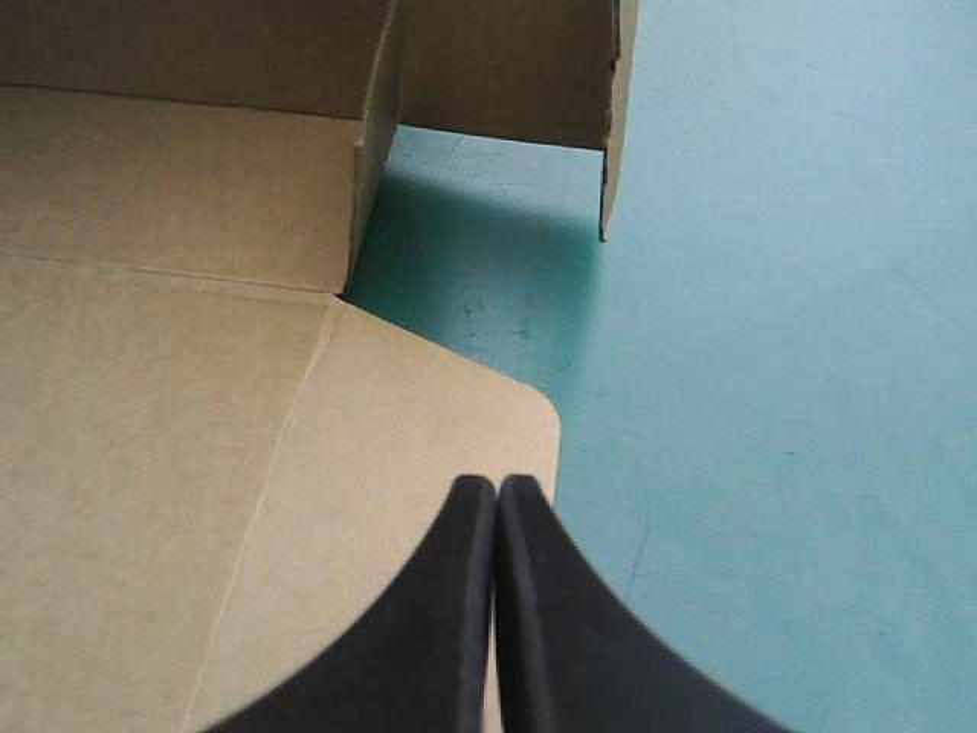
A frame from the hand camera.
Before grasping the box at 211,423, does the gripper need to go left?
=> Yes
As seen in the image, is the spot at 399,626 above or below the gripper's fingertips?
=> Below.
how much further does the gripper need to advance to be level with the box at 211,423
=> Approximately 14.4 cm.
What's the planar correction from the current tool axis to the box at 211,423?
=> Left by 10.3 cm, down by 5.7 cm.
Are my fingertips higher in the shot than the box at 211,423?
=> No.
